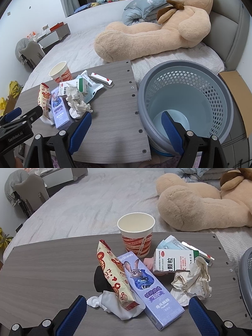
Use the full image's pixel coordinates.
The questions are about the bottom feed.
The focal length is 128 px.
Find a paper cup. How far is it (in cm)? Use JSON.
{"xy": [135, 233], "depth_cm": 21.8}
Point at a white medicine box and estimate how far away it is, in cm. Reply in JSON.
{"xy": [173, 260], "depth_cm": 20.2}
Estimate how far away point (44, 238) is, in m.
0.516
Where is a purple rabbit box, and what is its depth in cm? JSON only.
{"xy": [148, 287], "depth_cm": 19.9}
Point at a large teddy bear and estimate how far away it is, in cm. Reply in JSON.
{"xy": [227, 190], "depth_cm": 56.1}
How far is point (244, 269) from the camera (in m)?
0.214
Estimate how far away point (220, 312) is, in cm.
18.8
